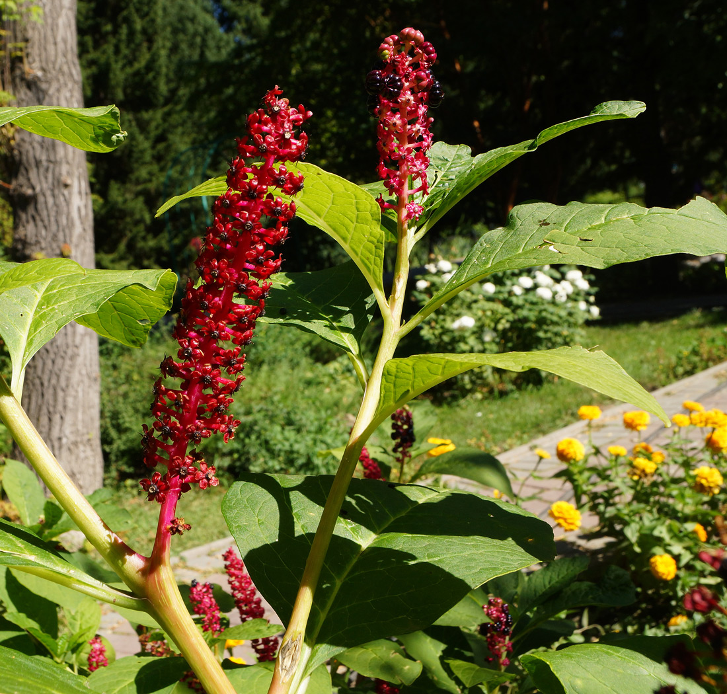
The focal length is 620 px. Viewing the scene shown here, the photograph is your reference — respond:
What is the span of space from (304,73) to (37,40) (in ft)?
47.5

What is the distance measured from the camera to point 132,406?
6758 mm

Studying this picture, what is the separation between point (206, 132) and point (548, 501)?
19424mm

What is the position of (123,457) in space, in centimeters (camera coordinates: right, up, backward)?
(-253, -117, -654)

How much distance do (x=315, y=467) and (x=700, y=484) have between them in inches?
138

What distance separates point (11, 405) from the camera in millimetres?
608

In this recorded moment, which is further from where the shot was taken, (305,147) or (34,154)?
(34,154)

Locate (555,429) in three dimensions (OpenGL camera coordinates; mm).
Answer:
(2097, -899, -6773)

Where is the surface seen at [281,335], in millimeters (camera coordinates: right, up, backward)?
(-1223, 172, -9219)

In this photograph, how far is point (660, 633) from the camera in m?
2.29

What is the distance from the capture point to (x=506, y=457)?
19.5ft

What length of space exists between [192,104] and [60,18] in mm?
14864

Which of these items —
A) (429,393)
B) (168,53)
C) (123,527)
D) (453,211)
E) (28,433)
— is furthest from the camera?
(168,53)

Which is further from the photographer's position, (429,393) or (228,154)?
(228,154)

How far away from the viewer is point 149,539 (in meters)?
4.96

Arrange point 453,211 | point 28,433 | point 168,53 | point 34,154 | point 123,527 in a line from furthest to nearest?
point 168,53 > point 453,211 > point 34,154 > point 123,527 > point 28,433

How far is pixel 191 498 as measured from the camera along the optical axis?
5.79m

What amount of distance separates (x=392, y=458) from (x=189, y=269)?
1099 centimetres

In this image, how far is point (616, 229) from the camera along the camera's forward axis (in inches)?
27.1

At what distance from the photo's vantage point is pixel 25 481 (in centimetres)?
138

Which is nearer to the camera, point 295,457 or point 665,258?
point 295,457

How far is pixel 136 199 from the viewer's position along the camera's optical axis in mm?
21609

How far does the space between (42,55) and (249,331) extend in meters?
5.10
